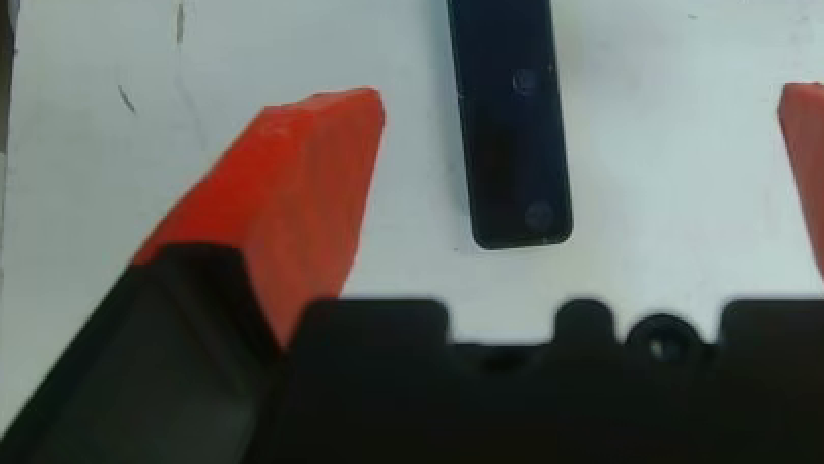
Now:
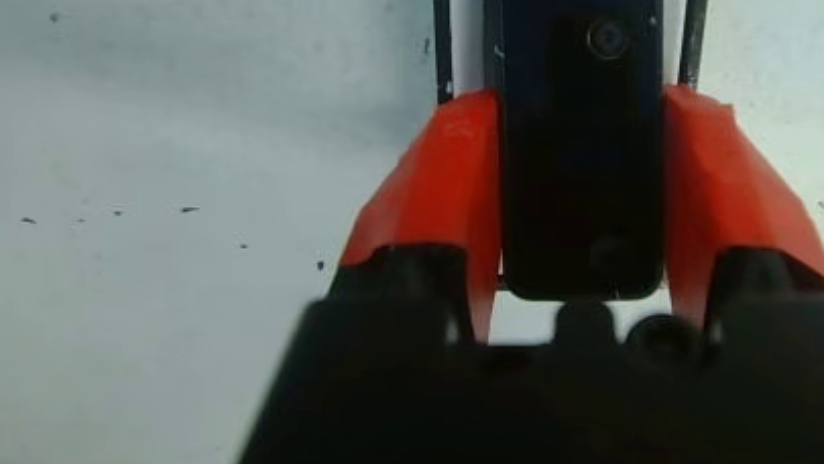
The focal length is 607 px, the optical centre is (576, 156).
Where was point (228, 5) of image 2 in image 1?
out of view
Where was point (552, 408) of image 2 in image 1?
on the gripper
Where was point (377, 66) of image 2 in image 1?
out of view
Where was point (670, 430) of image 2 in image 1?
on the gripper
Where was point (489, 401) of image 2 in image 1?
on the gripper
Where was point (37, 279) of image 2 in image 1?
out of view
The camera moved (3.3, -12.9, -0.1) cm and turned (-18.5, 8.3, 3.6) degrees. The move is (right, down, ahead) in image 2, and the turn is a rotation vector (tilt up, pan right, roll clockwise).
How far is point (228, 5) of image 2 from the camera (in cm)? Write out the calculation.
Same point in image 1: out of view, so can't triangulate
Depth ≈ 12.3 cm
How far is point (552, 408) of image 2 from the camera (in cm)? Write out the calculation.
Same point in image 1: it moves with the camera, so can't triangulate
Depth ≈ 5.2 cm
